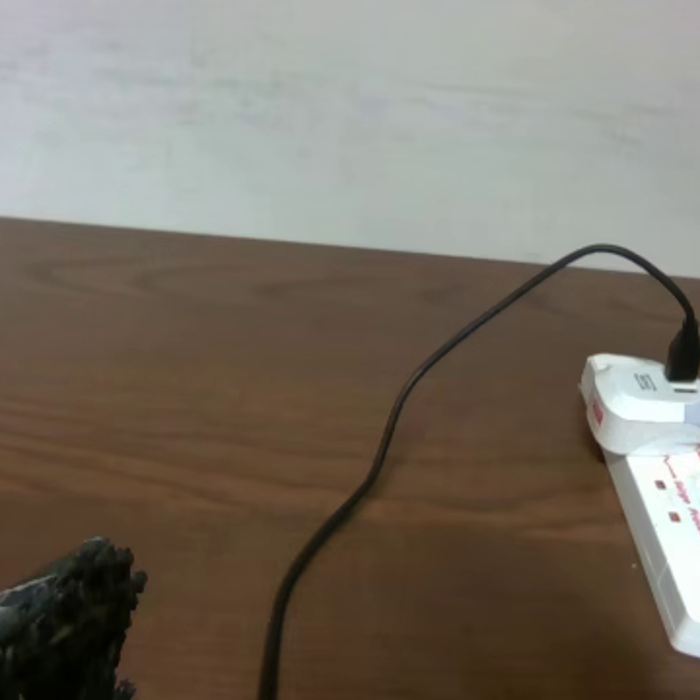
Please estimate the fingertips' distance from the white adapter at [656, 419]. In cm, please.

27 cm.

